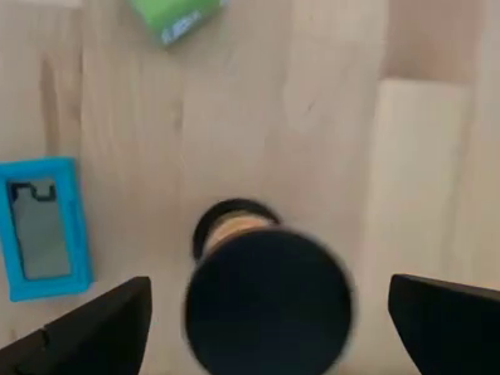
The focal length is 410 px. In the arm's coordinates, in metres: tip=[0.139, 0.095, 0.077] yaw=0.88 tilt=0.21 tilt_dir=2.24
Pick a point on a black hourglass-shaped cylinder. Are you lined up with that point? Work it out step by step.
Black hourglass-shaped cylinder: pixel (265, 302)
Spot straight below the gripper: (278, 296)
Gap right in the picture ≈ -0.004 m
Gap up in the picture ≈ 0.002 m
Picture right, in the arm's axes = (cos(yaw), sin(yaw)) = (cos(0.88), sin(0.88)) = (0.637, 0.771)
Picture up, in the arm's axes = (-sin(yaw), cos(yaw)) = (-0.771, 0.637)
Move = gap right * picture right + gap up * picture up = -0.004 * (0.637, 0.771) + 0.002 * (-0.771, 0.637) = (-0.004, -0.002) m
Target = tip + move = (0.139, 0.095) + (-0.004, -0.002) = (0.135, 0.093) m
Length of the move = sqrt((-0.004)^2 + (-0.002)^2) = 0.004 m
Lined up (within 0.02 m)? 0.004 < 0.02, so yes
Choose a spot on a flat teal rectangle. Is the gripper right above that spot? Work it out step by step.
Flat teal rectangle: pixel (37, 229)
Spot straight below the gripper: (278, 296)
Gap right in the picture ≈ -0.097 m
Gap up in the picture ≈ 0.006 m
Picture right, in the arm's axes = (cos(yaw), sin(yaw)) = (cos(0.88), sin(0.88)) = (0.637, 0.771)
Picture up, in the arm's axes = (-sin(yaw), cos(yaw)) = (-0.771, 0.637)
Move = gap right * picture right + gap up * picture up = -0.097 * (0.637, 0.771) + 0.006 * (-0.771, 0.637) = (-0.066, -0.071) m
Target = tip + move = (0.139, 0.095) + (-0.066, -0.071) = (0.073, 0.024) m
Length of the move = sqrt((-0.066)^2 + (-0.071)^2) = 0.097 m
Lined up (within 0.02 m)? 0.097 >= 0.02, so no
